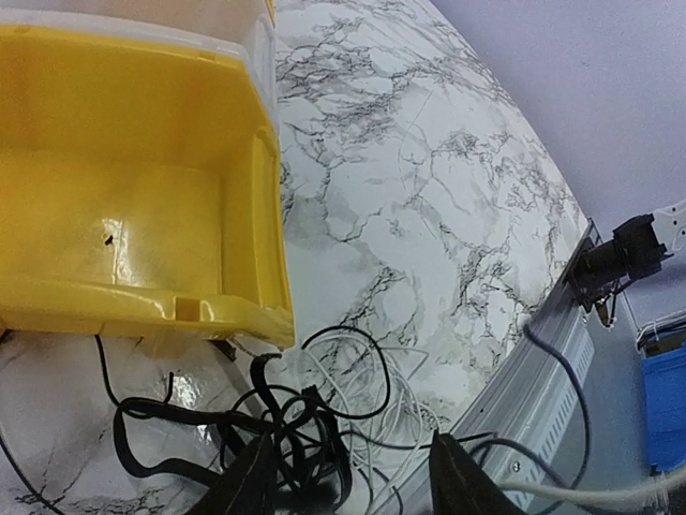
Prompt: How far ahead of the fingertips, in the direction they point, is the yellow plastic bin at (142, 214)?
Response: 101 mm

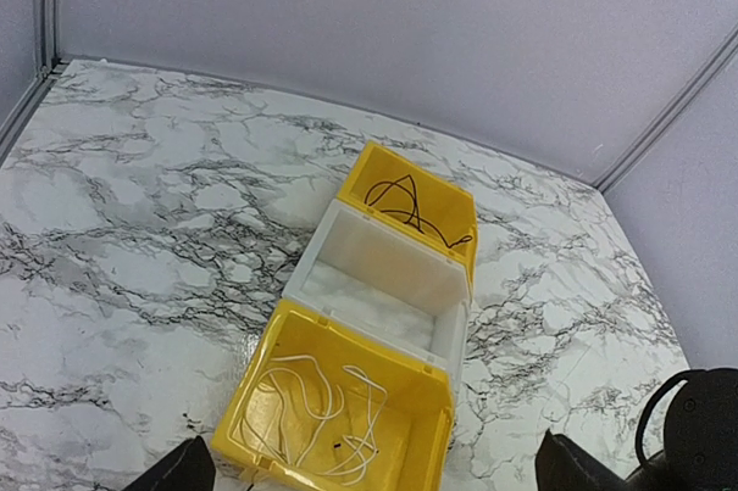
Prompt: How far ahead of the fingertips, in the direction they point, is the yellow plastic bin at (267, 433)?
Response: 147 mm

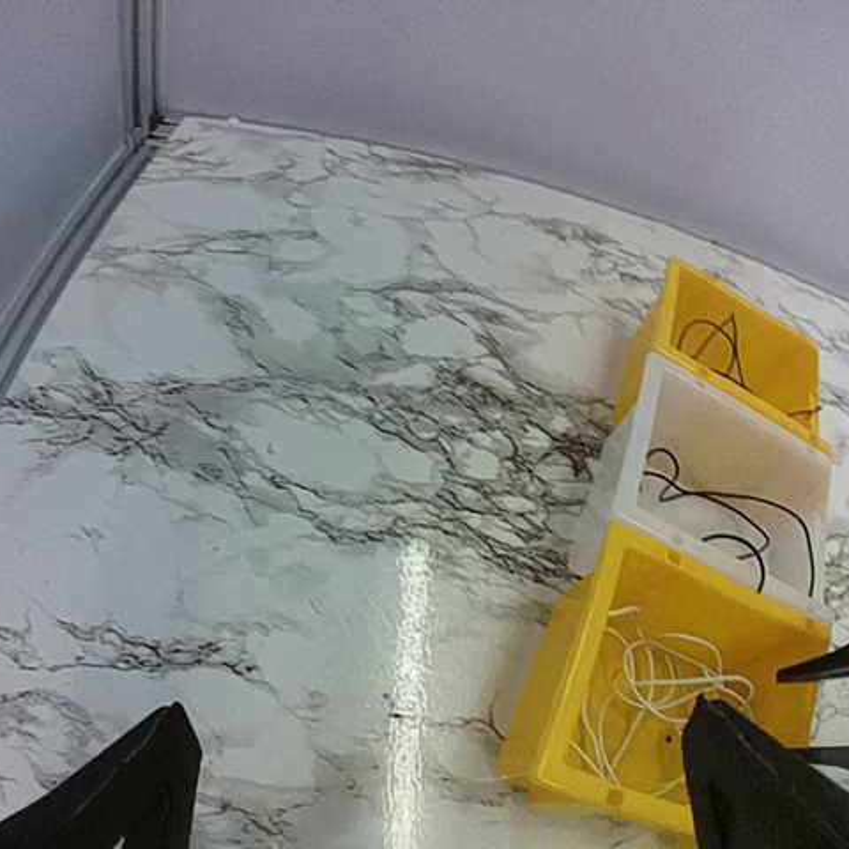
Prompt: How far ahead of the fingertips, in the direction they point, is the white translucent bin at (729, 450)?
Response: 246 mm

